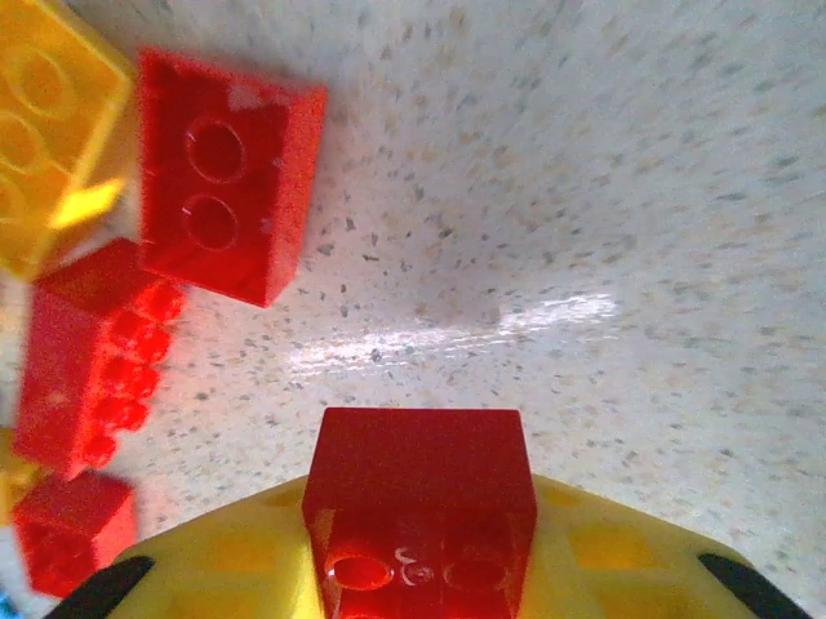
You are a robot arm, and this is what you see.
Across, is the two-hole red block bigger than 3 inches? True or false?
Answer: False
Seen from the camera, which is farther off, the yellow brick or the red lego?
Answer: yellow brick
